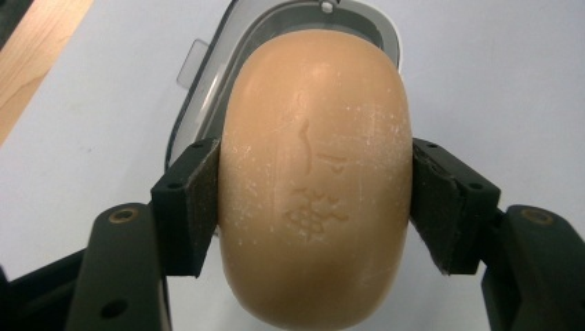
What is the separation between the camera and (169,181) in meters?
0.076

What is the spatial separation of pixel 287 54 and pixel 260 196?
0.042 m

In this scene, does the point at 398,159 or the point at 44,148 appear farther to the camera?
the point at 44,148

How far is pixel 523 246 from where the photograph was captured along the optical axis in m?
0.061

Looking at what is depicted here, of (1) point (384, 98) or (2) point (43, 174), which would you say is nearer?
(1) point (384, 98)

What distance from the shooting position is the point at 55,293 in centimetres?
6.5

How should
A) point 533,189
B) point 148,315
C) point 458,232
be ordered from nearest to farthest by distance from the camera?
point 148,315 < point 458,232 < point 533,189

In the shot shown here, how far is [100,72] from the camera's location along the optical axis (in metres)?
0.195

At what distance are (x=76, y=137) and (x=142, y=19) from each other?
8.8 cm

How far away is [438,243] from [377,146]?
0.104 feet

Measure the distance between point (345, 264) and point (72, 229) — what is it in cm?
18.5

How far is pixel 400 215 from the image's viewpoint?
0.088m

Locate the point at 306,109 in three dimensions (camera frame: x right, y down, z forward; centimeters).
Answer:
(0.4, -1.5, 8.0)

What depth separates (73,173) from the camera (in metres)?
0.189

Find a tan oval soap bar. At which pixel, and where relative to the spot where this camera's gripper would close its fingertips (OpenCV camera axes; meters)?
(318, 179), offset (0.002, 0.008, -0.029)

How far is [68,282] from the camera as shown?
0.067 m

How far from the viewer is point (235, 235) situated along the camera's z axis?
86 mm

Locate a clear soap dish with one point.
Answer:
(207, 88)

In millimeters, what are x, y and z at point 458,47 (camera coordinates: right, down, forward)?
(102, -73, 184)
